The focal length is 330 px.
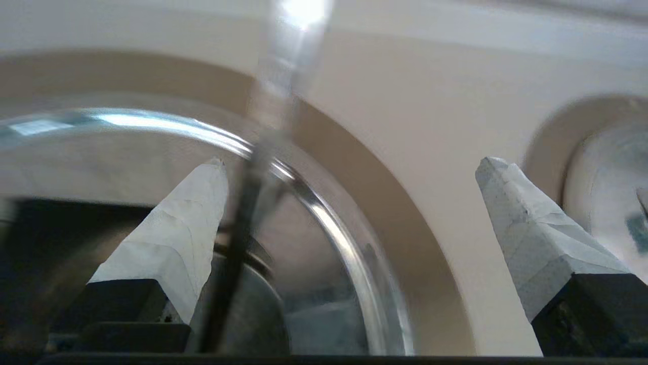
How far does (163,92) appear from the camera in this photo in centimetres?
17.0

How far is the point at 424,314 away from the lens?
16.1 centimetres

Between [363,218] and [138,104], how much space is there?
0.416 ft

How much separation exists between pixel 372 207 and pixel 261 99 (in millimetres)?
85

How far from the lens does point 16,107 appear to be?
0.490ft

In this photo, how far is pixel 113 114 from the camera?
16.0 centimetres

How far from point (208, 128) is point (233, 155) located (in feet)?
0.061

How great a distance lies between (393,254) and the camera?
16.4 centimetres

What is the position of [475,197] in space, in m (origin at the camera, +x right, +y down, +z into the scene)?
(0.091, 0.006, 0.198)

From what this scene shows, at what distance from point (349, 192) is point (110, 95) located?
5.10 inches

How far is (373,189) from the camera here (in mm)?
175

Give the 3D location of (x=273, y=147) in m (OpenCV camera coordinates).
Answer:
(-0.026, -0.020, 0.166)

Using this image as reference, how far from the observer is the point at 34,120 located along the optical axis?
0.149 metres

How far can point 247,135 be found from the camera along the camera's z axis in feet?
0.546

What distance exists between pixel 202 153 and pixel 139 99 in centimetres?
4.3

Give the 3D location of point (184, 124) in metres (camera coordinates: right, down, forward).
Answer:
(-0.071, -0.032, 0.165)

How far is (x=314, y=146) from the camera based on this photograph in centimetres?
17.5

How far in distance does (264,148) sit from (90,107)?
3.35 inches
